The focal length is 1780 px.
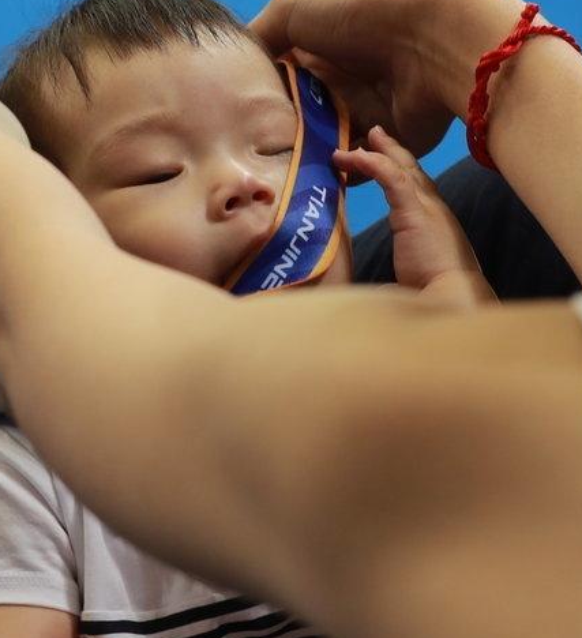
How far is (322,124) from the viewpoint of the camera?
123 centimetres

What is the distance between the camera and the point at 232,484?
0.66 m

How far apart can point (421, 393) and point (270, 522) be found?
81 mm

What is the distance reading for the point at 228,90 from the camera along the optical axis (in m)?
1.18

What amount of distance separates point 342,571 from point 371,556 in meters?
0.02

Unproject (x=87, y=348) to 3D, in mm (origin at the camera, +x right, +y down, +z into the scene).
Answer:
(-80, 12, 708)

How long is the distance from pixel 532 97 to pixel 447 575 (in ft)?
2.10

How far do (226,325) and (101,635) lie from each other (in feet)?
1.43

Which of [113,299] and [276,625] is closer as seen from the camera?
[113,299]

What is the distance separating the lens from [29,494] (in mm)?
1075

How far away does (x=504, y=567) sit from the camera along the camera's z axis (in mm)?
612

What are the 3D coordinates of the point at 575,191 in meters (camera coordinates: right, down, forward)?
(0.19, -0.08, 1.15)

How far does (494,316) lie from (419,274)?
21.4 inches

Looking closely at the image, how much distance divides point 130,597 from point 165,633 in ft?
0.10

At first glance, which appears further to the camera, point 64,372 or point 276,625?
point 276,625

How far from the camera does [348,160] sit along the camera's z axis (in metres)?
1.21

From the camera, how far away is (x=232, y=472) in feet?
2.16

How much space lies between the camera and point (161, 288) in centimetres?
72

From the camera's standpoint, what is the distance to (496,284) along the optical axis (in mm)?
1305

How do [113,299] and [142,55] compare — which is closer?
[113,299]

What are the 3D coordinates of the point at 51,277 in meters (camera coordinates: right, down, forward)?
(-0.10, -0.02, 0.74)
